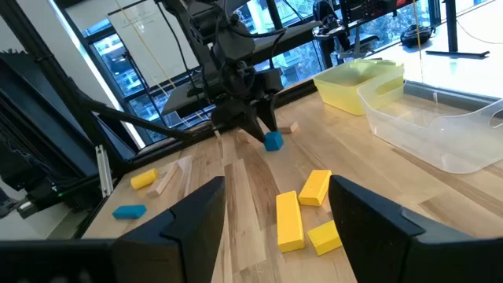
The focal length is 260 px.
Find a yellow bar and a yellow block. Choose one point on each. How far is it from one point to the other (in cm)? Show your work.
Yellow bar: at (324, 235), depth ≈ 27.0 cm
Yellow block: at (291, 231), depth ≈ 29.9 cm
Difference in the image plane ≈ 3.2 cm
Depth difference = 29.9 - 27.0 = 2.9 cm
Straight-line distance = √(difference in the image plane² + depth difference²) = √(3.2² + 2.9²) = 4.3 cm
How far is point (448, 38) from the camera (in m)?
2.944
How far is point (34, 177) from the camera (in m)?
0.750
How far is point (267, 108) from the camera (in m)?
0.526
